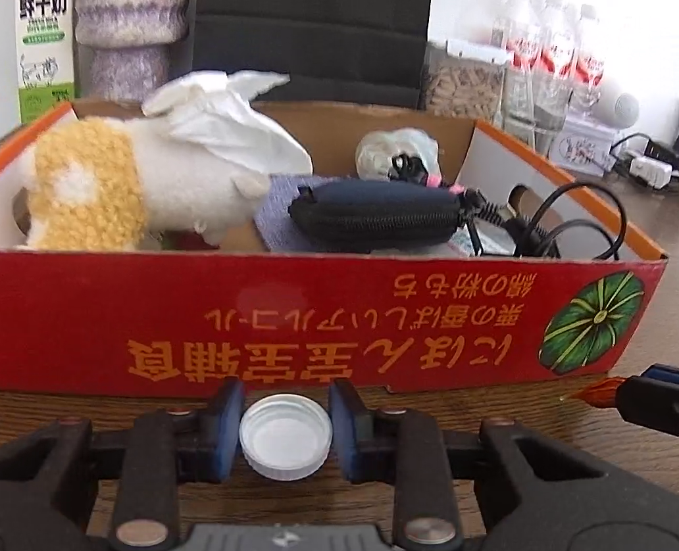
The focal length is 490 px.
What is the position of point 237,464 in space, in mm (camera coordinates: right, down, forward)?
(-36, 68, 165)

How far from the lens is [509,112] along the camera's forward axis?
545mm

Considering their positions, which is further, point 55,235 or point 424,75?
point 424,75

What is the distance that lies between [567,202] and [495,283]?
136mm

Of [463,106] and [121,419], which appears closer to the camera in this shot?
[121,419]

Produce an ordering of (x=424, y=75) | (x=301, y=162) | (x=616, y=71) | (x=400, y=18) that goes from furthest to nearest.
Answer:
(x=616, y=71)
(x=424, y=75)
(x=400, y=18)
(x=301, y=162)

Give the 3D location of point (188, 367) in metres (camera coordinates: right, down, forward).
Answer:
(-0.055, 0.034, 0.173)

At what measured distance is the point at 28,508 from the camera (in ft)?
0.179

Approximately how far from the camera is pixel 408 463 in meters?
0.082

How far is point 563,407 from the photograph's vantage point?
0.212 meters

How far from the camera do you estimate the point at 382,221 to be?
0.203 m

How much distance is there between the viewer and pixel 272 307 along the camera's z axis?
16.3 cm

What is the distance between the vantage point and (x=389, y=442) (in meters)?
0.099

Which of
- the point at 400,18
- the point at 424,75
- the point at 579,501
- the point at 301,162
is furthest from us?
the point at 424,75

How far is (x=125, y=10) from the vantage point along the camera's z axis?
0.427 metres

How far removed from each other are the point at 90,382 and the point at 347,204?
0.128 m

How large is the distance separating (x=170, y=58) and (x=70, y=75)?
0.123 meters

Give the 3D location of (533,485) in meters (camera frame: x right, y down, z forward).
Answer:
(0.032, 0.034, 0.071)

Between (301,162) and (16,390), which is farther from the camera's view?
(301,162)

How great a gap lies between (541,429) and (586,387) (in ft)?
0.099

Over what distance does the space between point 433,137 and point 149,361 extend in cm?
29.7

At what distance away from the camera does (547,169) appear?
11.66 inches

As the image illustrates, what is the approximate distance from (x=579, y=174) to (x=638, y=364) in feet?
1.292
